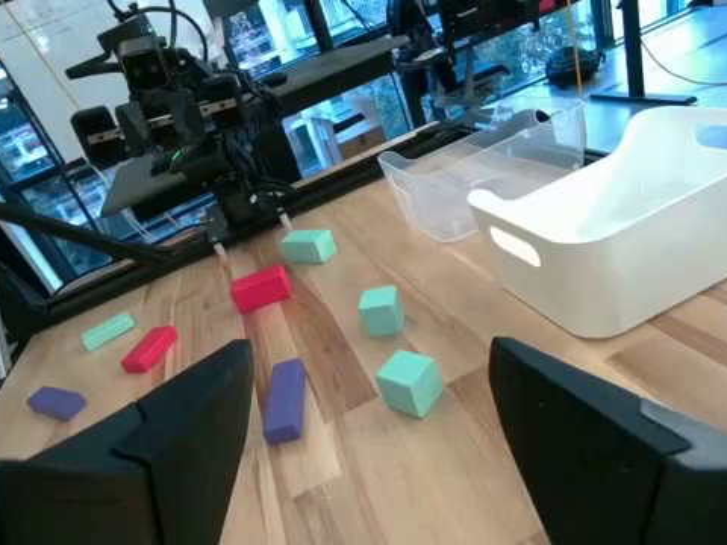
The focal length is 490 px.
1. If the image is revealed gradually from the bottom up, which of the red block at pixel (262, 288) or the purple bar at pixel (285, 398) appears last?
the red block
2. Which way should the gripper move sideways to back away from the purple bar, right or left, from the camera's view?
right
